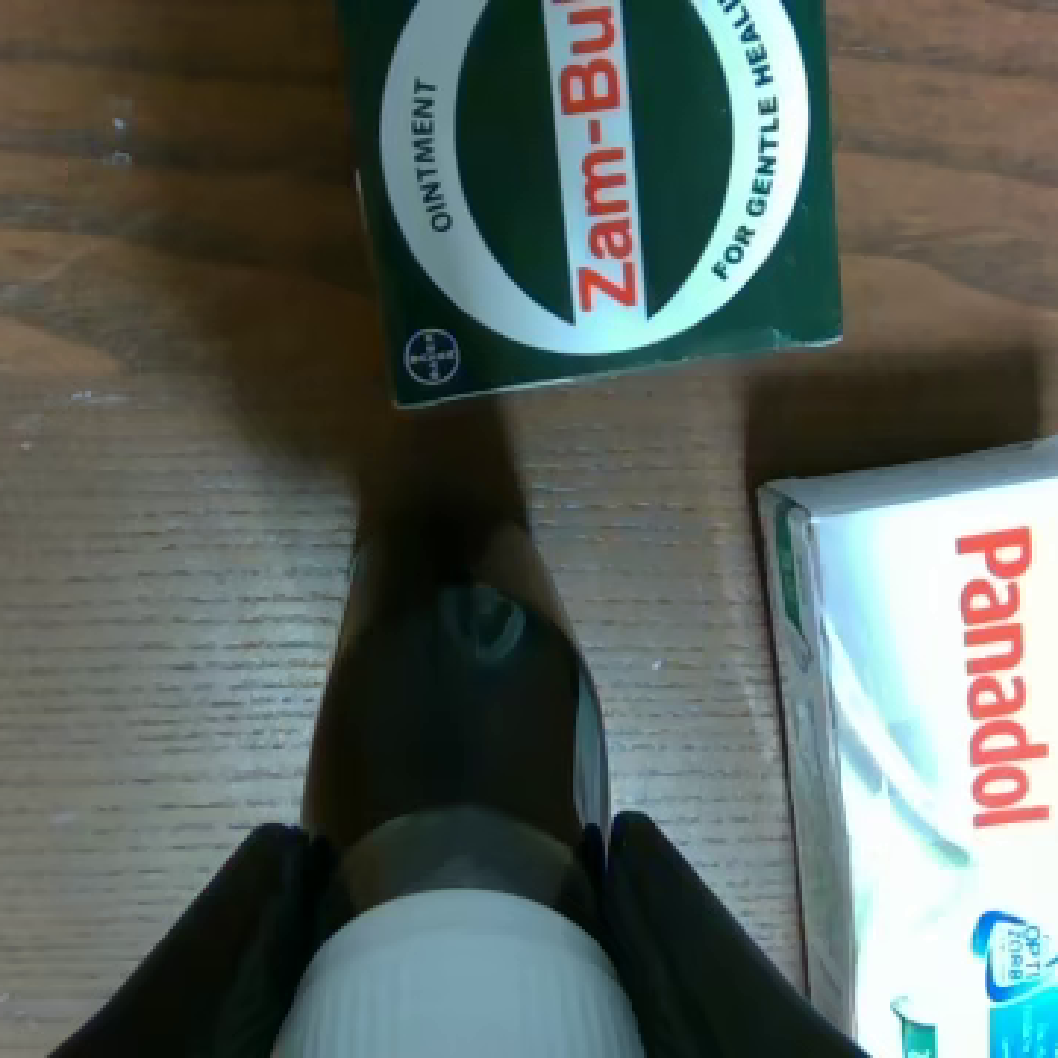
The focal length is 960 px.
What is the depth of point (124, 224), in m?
0.15
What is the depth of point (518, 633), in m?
0.12
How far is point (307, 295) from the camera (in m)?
0.15
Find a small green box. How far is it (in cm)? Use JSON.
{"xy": [592, 133], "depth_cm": 12.2}
